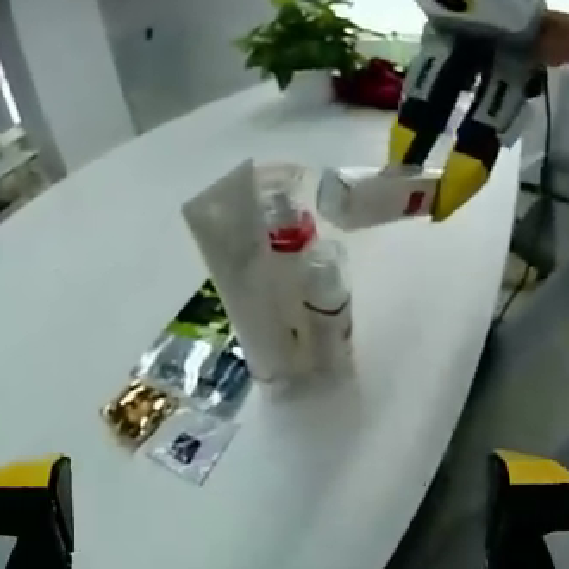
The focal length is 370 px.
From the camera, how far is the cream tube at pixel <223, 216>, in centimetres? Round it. That's 19 cm.
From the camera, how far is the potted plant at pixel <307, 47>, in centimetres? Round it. That's 75 cm.
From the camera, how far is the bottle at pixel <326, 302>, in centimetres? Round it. That's 24 cm.
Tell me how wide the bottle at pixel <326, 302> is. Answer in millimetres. That'd be about 32 mm.
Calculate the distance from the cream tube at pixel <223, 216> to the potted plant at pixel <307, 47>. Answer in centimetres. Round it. About 83 cm.
